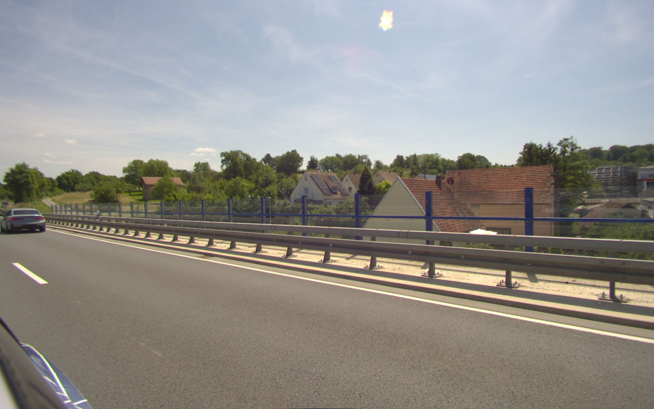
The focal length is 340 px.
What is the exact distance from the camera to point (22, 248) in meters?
12.9

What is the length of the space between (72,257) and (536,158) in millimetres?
66491

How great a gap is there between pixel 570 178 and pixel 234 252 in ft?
274

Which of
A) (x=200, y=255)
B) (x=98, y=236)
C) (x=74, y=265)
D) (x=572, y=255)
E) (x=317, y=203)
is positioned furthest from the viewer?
(x=317, y=203)

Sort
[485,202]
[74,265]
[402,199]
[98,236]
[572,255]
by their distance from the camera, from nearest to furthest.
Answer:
[572,255] → [74,265] → [98,236] → [402,199] → [485,202]

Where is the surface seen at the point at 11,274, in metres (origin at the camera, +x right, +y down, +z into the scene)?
(-6.93, 1.54, 7.59)

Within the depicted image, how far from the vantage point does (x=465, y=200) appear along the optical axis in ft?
174

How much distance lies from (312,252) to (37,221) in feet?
60.3

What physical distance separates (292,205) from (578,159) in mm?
57095

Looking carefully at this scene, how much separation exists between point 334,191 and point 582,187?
49.0 m

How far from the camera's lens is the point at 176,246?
1184 cm

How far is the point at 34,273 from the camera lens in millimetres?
7687

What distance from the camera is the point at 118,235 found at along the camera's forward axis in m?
17.1

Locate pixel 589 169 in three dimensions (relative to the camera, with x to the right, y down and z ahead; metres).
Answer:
(54.13, -6.65, 68.75)

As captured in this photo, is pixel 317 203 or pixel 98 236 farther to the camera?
pixel 317 203

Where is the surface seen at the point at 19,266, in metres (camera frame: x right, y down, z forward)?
(-7.64, 1.55, 8.59)

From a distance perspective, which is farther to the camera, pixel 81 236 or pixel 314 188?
pixel 314 188

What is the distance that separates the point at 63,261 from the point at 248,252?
4.93 metres

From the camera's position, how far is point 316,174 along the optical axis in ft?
225

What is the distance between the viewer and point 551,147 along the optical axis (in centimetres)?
5979

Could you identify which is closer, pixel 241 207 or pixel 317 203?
pixel 241 207

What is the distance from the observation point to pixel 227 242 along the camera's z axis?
12.1 metres

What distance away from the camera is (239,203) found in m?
53.2
